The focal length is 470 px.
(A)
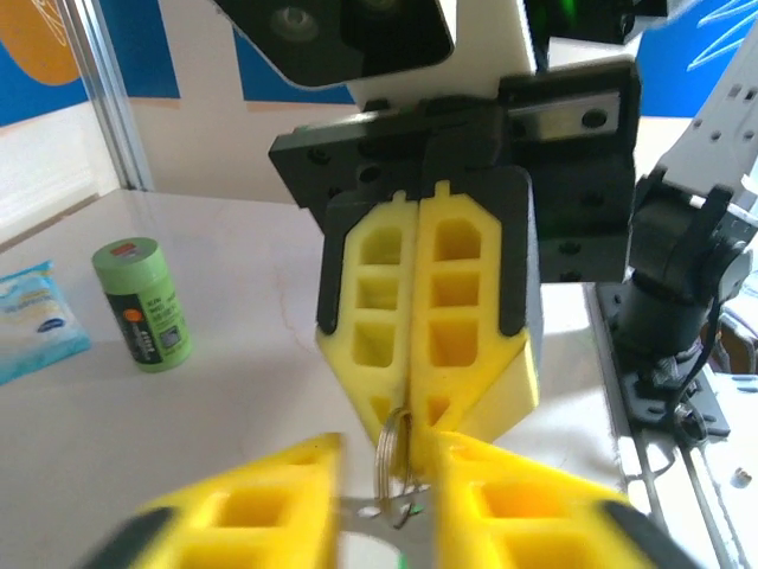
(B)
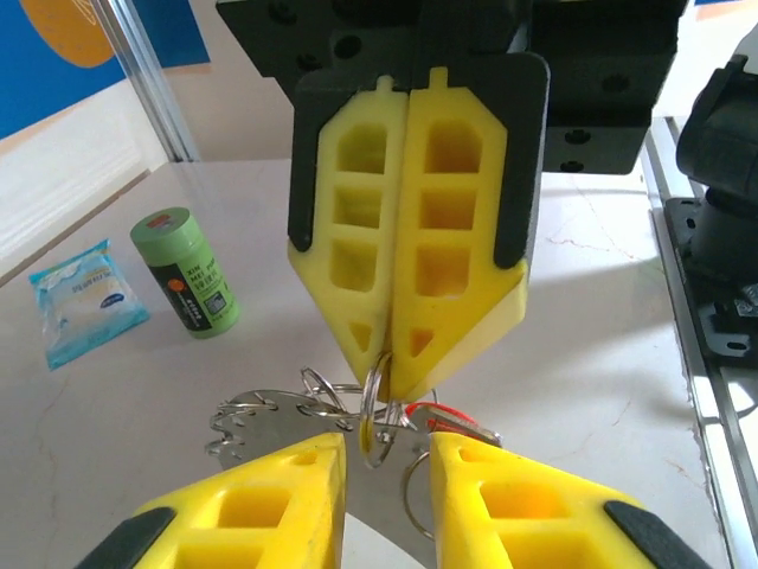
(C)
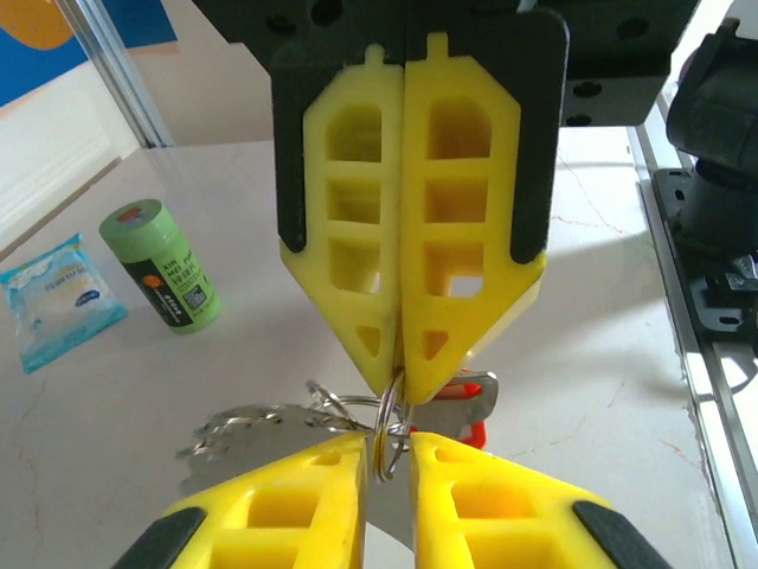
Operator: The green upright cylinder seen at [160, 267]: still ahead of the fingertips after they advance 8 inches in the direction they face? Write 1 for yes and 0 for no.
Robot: 1
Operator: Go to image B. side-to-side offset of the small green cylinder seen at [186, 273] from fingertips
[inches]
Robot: Best guess: 6.2 inches to the left.
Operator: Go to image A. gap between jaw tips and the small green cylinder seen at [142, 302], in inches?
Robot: approx 12.8 inches
